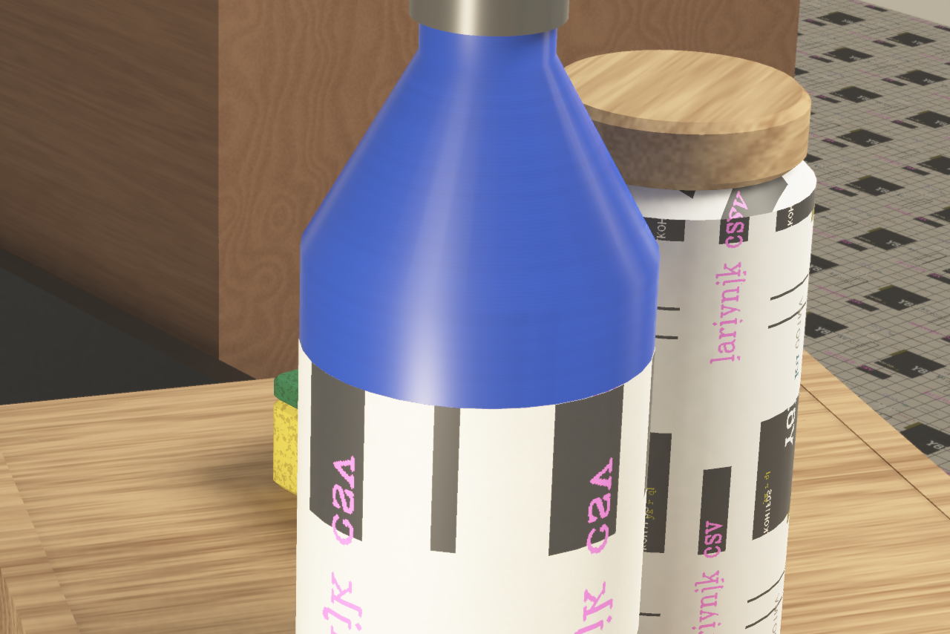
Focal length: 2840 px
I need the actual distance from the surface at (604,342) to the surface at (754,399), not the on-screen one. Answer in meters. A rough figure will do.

Roughly 0.10 m.

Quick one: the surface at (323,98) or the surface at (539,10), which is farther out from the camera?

The surface at (323,98).

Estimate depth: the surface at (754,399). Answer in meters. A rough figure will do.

Roughly 0.62 m.

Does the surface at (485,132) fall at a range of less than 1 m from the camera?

Yes.

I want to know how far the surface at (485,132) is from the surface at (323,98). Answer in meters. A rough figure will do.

Roughly 1.21 m.

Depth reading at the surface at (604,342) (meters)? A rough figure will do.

Roughly 0.53 m.

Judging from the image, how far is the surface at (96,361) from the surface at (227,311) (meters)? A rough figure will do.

Roughly 0.09 m.

